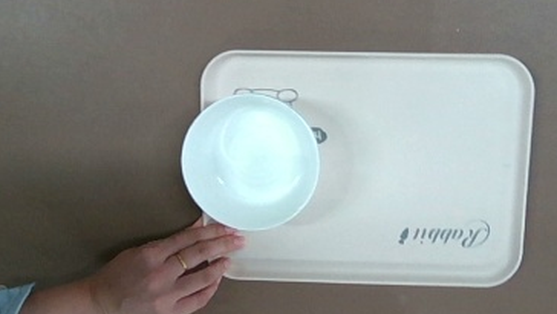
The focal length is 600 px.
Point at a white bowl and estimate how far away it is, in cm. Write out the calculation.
Position in the image: (248, 149)
Opposite edges: (182, 163), (319, 163)
Apparent size = 319 - 182 = 137 px
Actual size: about 12.5 cm
Depth = focal length * actual size / apparent size = 600 * 12.5 / 137 = 54.7 cm
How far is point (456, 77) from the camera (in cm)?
54.4
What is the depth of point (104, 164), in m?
0.573
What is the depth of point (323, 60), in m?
0.548
